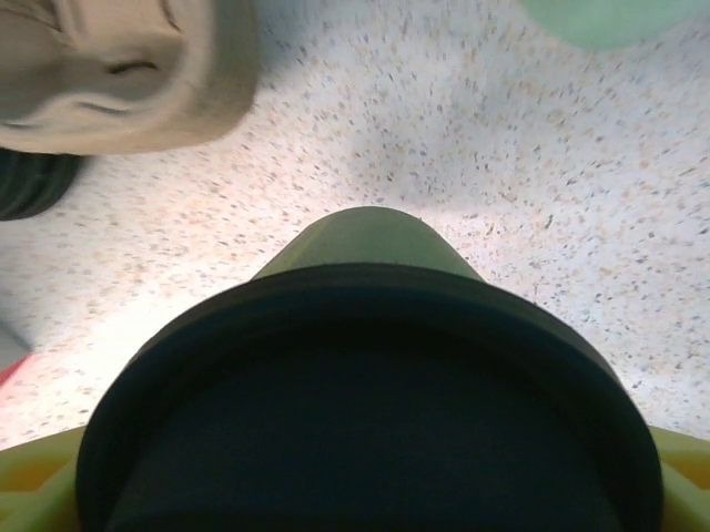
Question: distance camera pixel (518, 30)
A: 81.5 centimetres B: 42.2 centimetres C: 21.8 centimetres
Answer: C

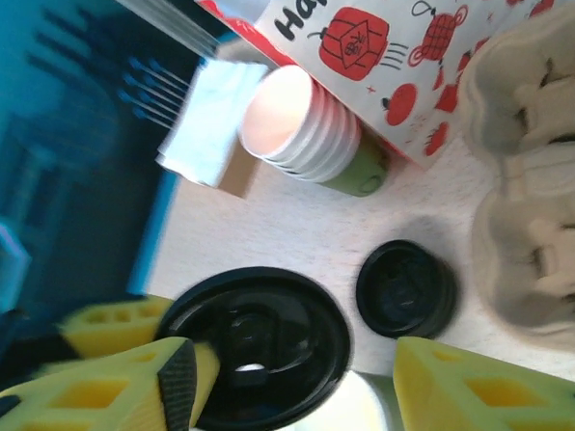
Question: distance camera pixel (448, 119)
A: 17.4 centimetres B: 37.5 centimetres
Answer: B

